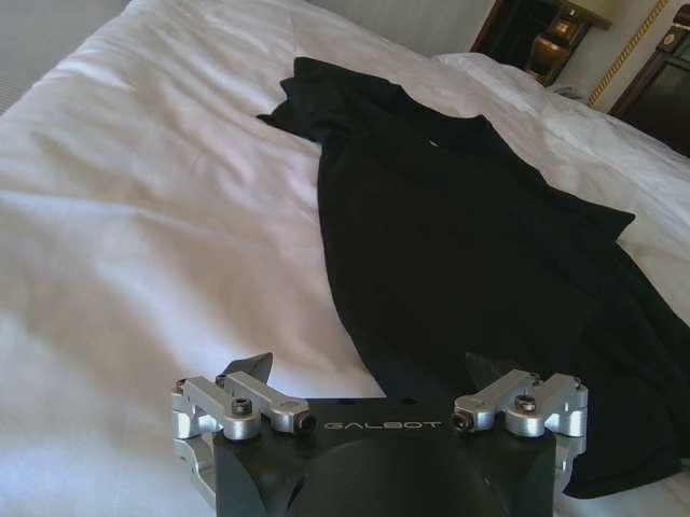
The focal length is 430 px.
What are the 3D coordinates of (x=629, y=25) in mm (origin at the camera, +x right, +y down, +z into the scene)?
(1488, -1258, 2211)

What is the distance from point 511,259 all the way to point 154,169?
14.17 inches

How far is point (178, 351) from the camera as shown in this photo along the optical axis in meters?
0.215

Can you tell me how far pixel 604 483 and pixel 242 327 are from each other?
0.246 metres

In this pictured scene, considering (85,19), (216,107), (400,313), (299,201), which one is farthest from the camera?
(85,19)

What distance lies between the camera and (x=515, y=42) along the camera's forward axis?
3399 millimetres

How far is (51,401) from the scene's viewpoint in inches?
6.91

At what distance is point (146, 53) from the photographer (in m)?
0.529

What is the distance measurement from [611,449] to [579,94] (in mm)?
2678

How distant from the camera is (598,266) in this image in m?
0.529

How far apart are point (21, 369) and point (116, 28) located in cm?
54.9

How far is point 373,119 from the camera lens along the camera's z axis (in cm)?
58.1

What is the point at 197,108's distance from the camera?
447 mm

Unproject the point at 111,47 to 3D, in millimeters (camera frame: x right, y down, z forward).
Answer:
(-279, -258, 502)

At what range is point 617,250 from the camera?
595 mm

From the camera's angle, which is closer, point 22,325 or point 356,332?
point 22,325

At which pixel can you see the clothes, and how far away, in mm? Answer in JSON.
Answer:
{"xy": [464, 248], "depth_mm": 427}

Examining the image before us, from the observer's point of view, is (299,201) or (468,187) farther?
(468,187)
